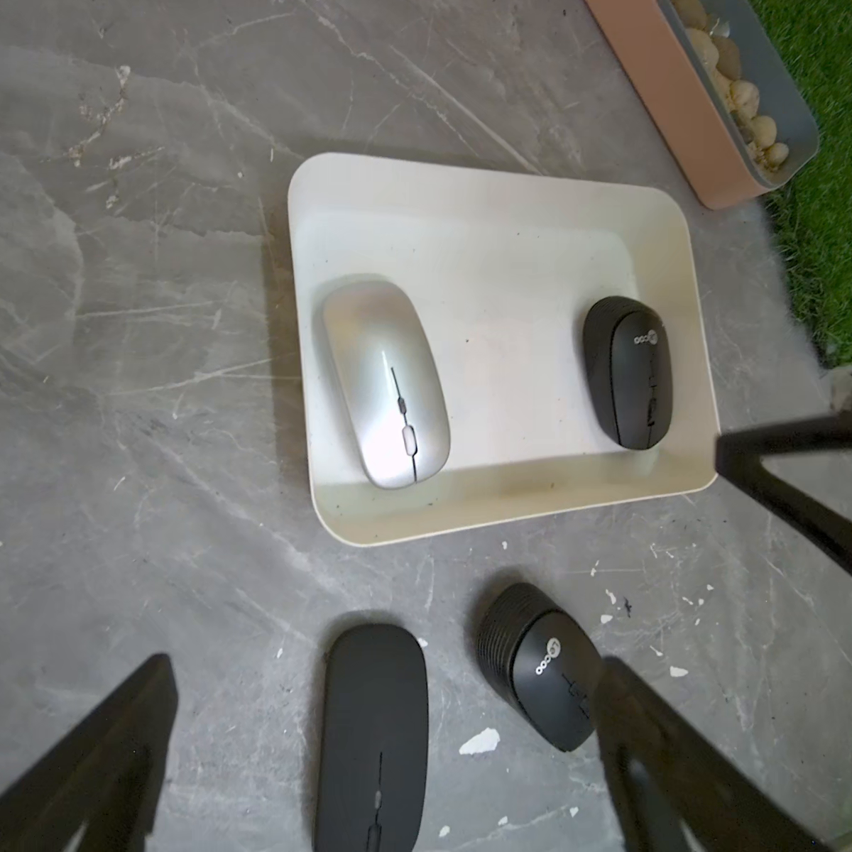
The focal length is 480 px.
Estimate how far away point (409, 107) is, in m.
0.314
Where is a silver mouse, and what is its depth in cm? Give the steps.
Pixel: (375, 335)
Edge pixels: (360, 281), (418, 481)
Apparent span = sqrt((418 - 360)^2 + (481 - 281)^2) = 208 px
True span ≈ 11.0 cm
Depth = focal length * true span / apparent span = 480 * 11.0 / 208 = 25.4 cm
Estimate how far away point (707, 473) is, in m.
0.322
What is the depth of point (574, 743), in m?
0.272
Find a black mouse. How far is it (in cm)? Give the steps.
Pixel: (626, 356)
Edge pixels: (587, 380), (670, 365)
Apparent span = sqrt((670 - 587)^2 + (380 - 365)^2) = 84 px
True span ≈ 5.9 cm
Depth = focal length * true span / apparent span = 480 * 5.9 / 84 = 33.7 cm
